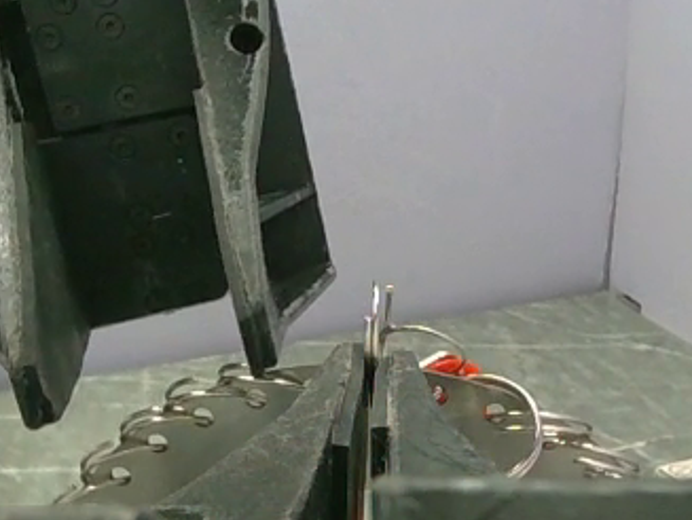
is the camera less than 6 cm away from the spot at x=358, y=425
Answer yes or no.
no

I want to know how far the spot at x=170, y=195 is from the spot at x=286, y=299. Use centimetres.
I'd say 4.9 cm.

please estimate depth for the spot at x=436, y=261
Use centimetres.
The camera is 91.9 cm from the spot at x=436, y=261.

